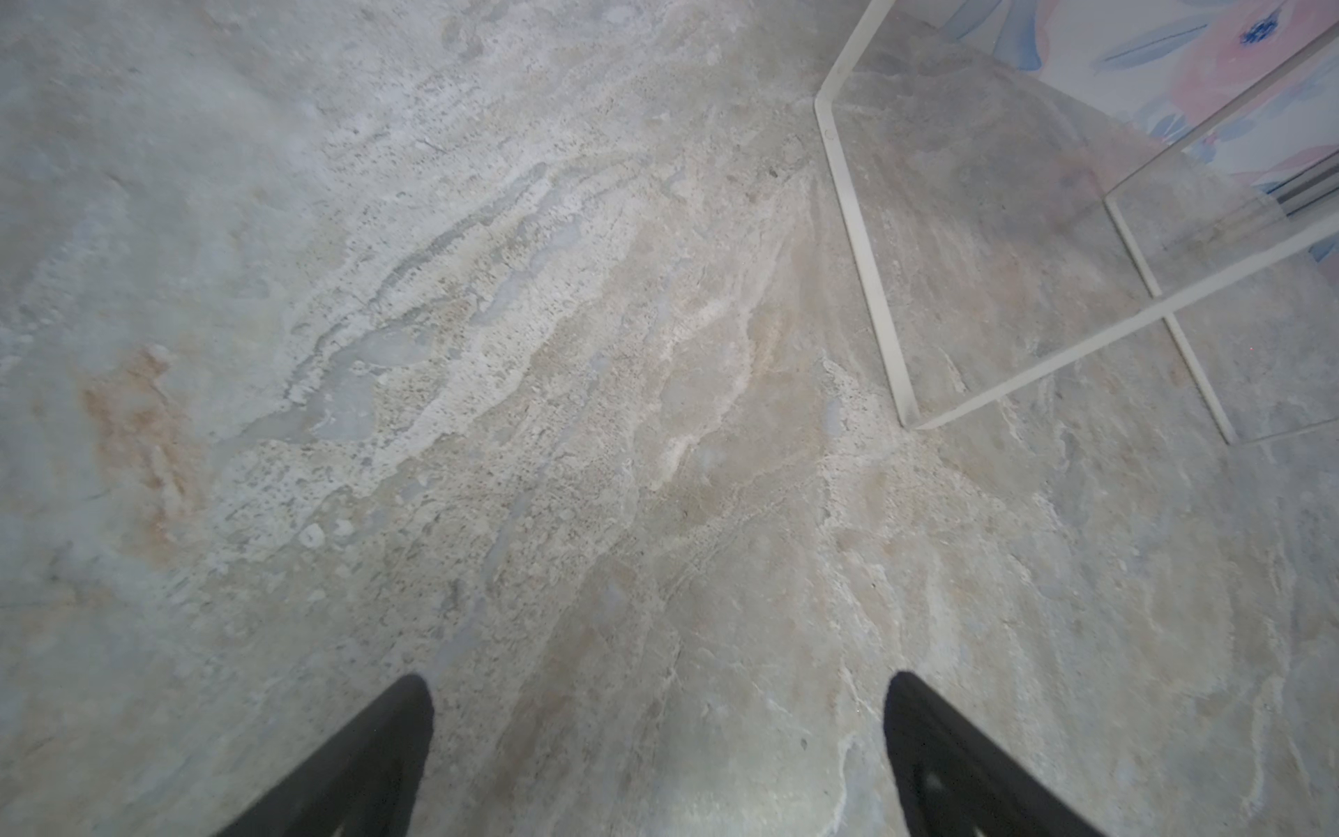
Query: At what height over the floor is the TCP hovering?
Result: Approx. 56 mm.
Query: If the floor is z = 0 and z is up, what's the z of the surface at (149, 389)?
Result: Approx. 0 mm.
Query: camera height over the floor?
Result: Approx. 157 mm.
